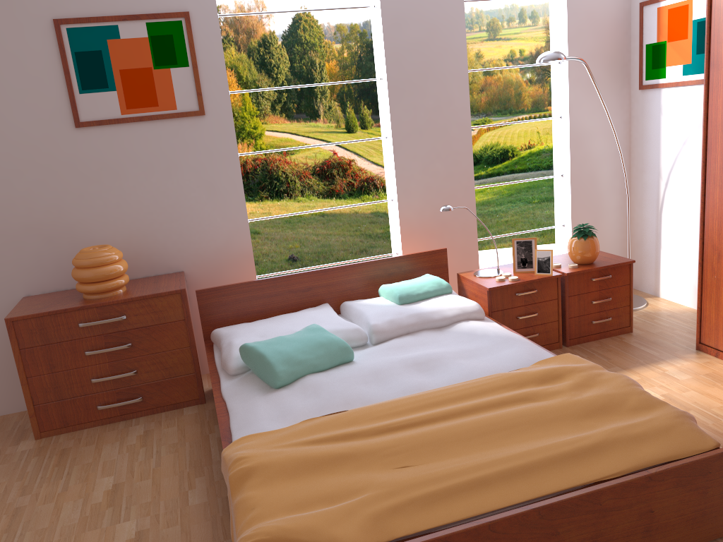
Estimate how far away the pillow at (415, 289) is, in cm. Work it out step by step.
Edge pixels: (380, 296), (446, 281)
Physical size ≈ 36.0 cm
Size in the image = √((446 − 380)² + (296 − 281)²) = 68 px
Focal length ≈ 630 px
Depth = focal length × physical size ÷ size in the image = 630 × 36.0 ÷ 68 = 333.5 cm
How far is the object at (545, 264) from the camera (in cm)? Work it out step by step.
Edge pixels: (544, 249), (544, 275)
Physical size ≈ 13.5 cm
Size in the image = 275 − 249 = 26 px
Depth = focal length × physical size ÷ size in the image = 630 × 13.5 ÷ 26 = 327.1 cm
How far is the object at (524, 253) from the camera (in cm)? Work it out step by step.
Edge pixels: (524, 237), (524, 272)
Physical size ≈ 18.9 cm
Size in the image = 272 − 237 = 35 px
Depth = focal length × physical size ÷ size in the image = 630 × 18.9 ÷ 35 = 340.2 cm
